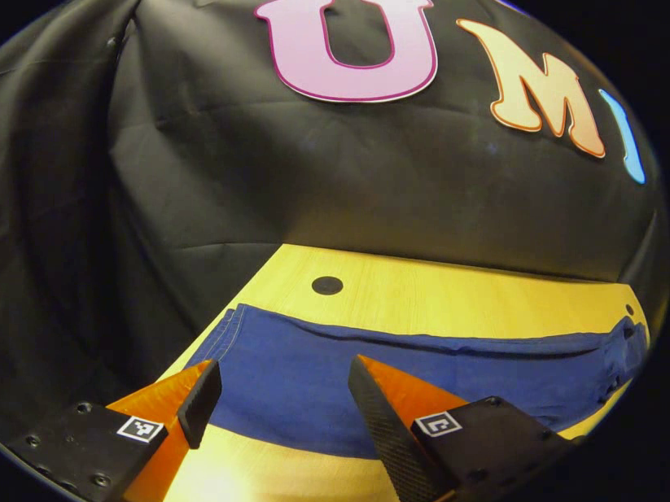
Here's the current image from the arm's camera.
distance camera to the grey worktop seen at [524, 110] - Not in frame
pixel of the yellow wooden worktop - [453, 298]
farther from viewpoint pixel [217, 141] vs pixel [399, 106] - Pixel [217, 141]
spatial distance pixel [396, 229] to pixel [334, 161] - 17.6 cm
